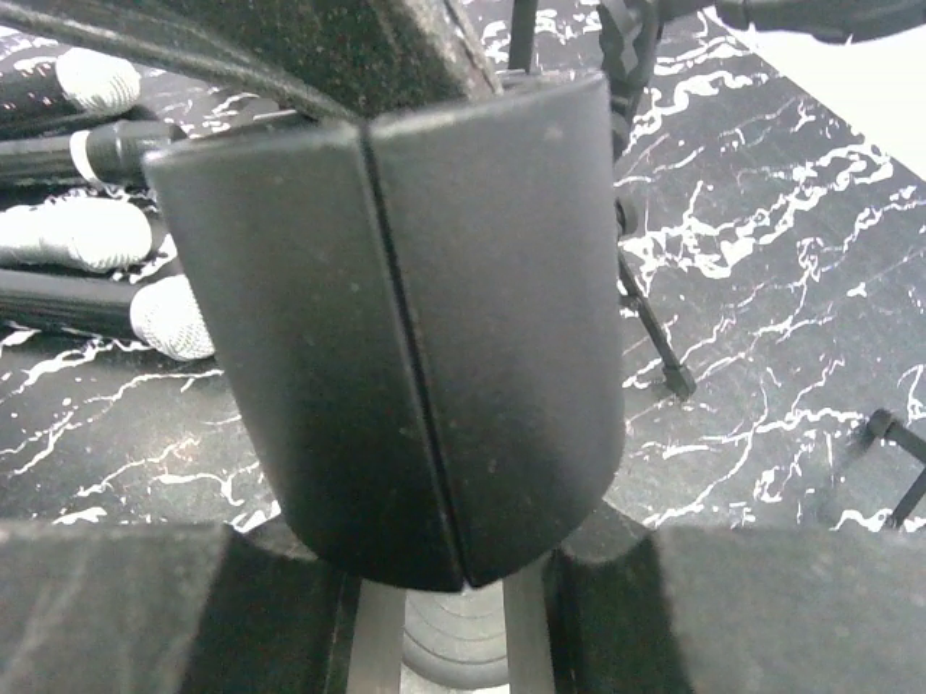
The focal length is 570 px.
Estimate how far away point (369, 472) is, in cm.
6.5
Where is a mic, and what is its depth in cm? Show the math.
Pixel: (102, 155)
Endpoints: (92, 129), (92, 184)
Size in pixels = 184 − 129 = 55 px
Physical size ≈ 3.8 cm
Depth = focal length × physical size ÷ size in pixels = 570 × 3.8 ÷ 55 = 39.4 cm
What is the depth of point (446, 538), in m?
0.07
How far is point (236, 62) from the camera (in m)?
0.07
